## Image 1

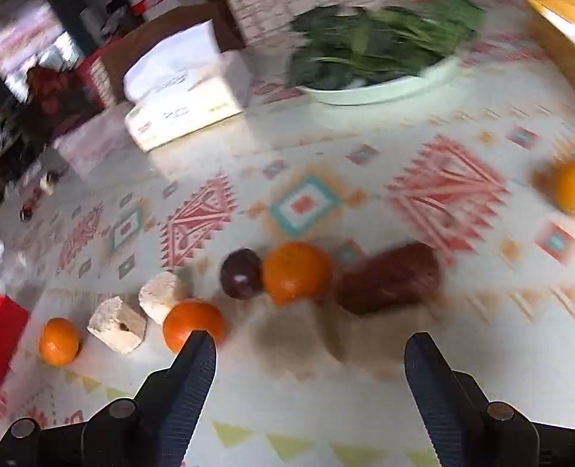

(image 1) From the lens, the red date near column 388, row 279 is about 14.4 cm away.
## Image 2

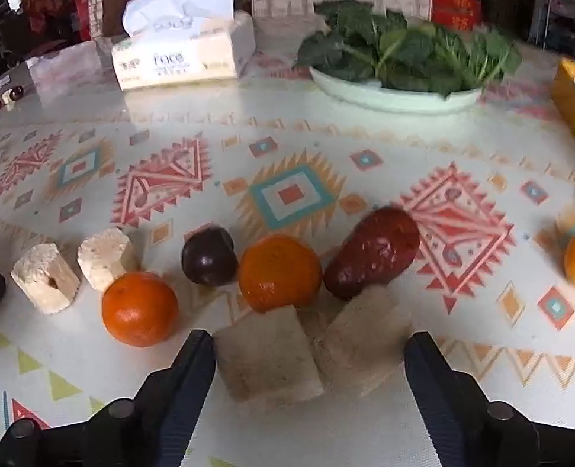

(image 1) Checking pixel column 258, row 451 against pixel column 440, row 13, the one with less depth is pixel column 258, row 451.
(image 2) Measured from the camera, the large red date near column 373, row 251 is 13.8 cm away.
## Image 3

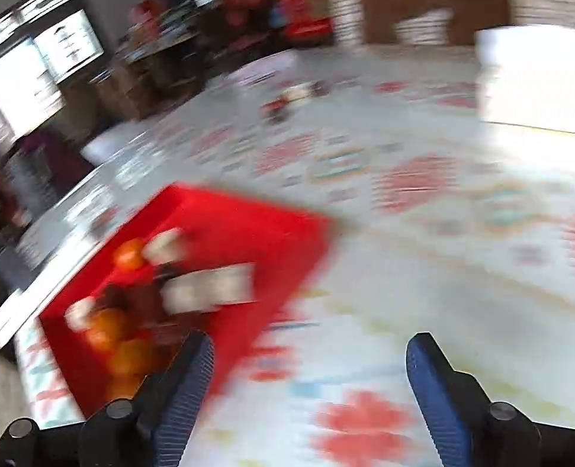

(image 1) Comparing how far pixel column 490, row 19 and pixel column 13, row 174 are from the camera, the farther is pixel column 13, row 174.
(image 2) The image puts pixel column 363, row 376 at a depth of 10.4 cm.
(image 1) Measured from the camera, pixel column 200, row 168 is 33.6 cm away.
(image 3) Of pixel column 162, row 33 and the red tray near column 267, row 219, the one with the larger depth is pixel column 162, row 33.
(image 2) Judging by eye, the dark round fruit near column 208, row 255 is 15.6 cm from the camera.
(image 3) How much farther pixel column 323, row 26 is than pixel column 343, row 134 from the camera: 203.2 cm.
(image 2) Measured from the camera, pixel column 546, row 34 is 245.6 cm away.
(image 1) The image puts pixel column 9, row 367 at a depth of 26.9 cm.
